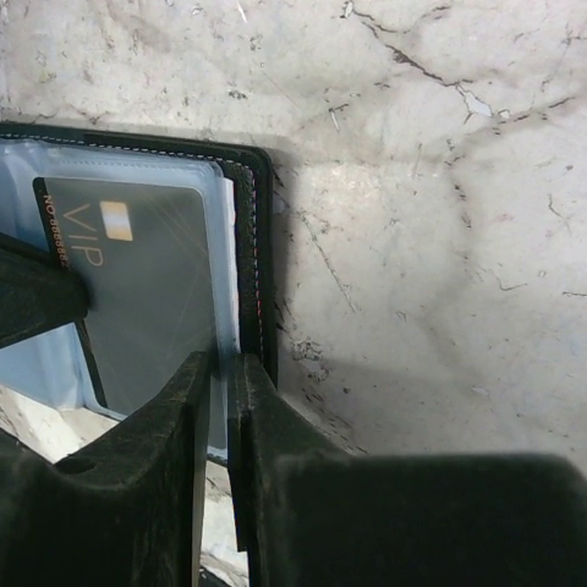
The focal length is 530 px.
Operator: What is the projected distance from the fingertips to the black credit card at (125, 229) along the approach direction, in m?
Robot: ~0.025 meters
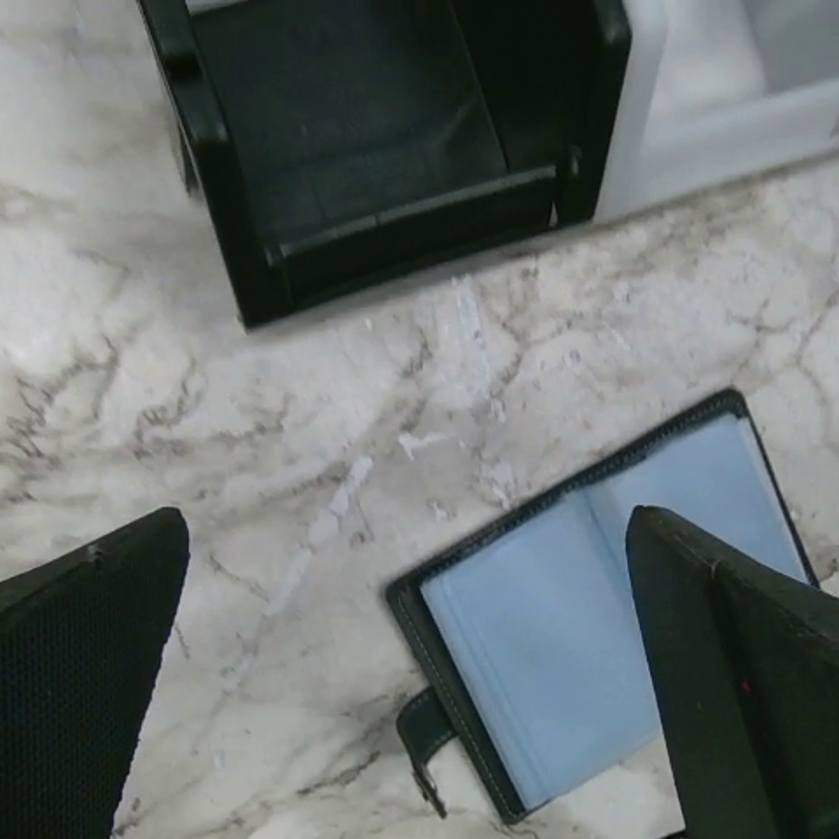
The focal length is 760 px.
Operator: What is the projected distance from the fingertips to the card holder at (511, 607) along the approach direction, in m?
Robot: ~0.041 meters
